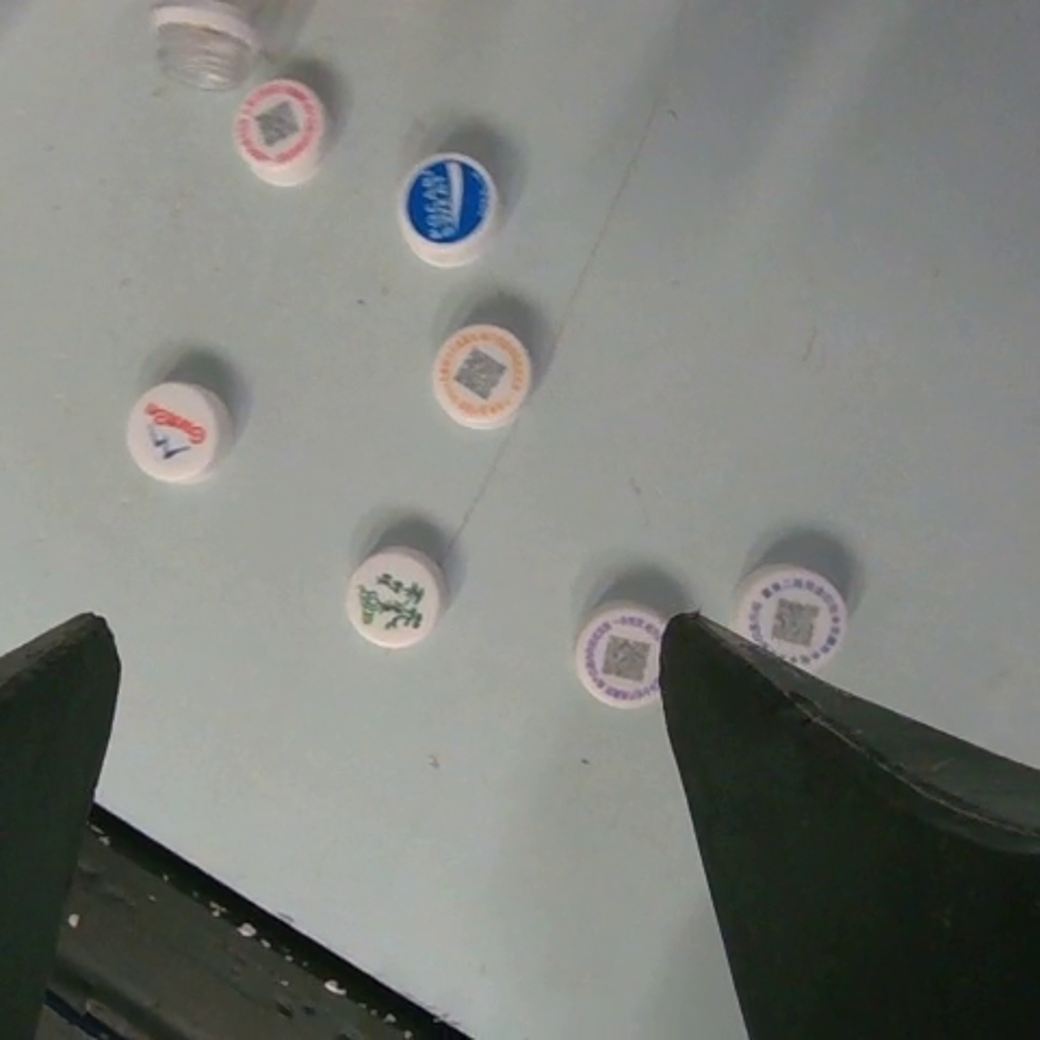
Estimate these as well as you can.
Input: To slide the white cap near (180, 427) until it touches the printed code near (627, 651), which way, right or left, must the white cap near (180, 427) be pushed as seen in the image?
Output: right
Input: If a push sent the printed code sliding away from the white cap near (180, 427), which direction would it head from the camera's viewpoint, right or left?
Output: right
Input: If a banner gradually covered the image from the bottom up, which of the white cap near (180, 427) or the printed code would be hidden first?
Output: the printed code
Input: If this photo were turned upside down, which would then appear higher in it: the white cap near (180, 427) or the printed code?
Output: the printed code
